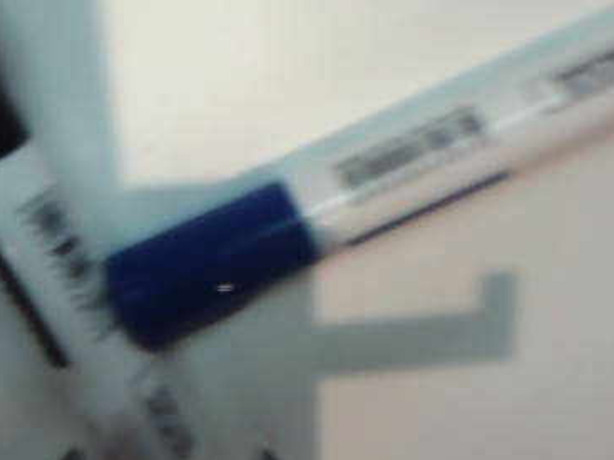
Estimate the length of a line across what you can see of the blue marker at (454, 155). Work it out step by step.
Actual span ≈ 1.8 cm
Edge pixels: (425, 93), (473, 194)
Apparent span = sqrt((473 - 425)^2 + (194 - 93)^2) = 112 px
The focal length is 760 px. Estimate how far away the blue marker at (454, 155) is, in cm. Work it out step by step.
Distance = focal length * actual span / apparent span = 760 * 1.8 / 112 = 12.2 cm
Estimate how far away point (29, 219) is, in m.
0.107
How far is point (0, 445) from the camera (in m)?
0.135
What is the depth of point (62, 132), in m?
0.121
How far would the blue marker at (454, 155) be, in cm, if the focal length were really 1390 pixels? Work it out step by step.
Distance = focal length * actual span / apparent span = 1390 * 1.8 / 112 = 22.3 cm
